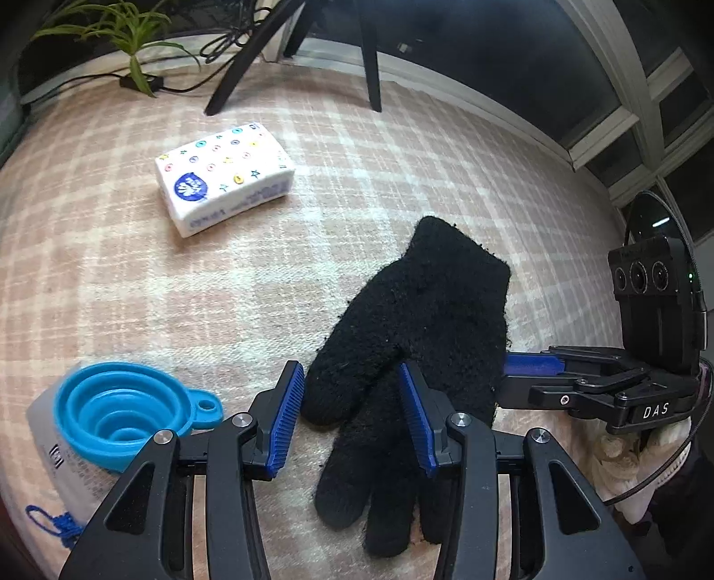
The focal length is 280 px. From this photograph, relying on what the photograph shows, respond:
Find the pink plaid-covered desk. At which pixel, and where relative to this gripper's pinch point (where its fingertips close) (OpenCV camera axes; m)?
(401, 179), offset (0.041, -0.132, 0.080)

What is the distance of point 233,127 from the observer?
6.76 inches

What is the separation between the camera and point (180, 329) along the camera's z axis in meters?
0.117

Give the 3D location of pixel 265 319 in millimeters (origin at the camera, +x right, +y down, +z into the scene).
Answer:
(-44, 12, 135)

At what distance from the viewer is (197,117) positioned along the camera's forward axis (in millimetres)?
164

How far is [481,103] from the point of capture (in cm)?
37.9

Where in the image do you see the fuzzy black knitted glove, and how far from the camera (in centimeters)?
(419, 339), 13.8 centimeters

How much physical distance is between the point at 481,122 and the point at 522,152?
0.331 ft

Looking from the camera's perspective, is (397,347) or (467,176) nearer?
(397,347)

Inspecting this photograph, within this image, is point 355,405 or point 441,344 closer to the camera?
point 355,405

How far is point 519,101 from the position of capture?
1.317 feet

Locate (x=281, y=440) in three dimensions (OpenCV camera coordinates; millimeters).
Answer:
(-22, 45, 76)

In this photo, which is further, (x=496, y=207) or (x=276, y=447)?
(x=496, y=207)

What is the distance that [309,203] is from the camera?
0.170m

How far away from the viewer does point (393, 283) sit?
0.146 meters

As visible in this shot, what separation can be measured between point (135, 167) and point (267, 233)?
11.8cm

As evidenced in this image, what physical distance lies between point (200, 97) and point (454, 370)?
299 millimetres

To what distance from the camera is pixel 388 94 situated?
272 mm

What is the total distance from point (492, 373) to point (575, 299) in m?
0.240
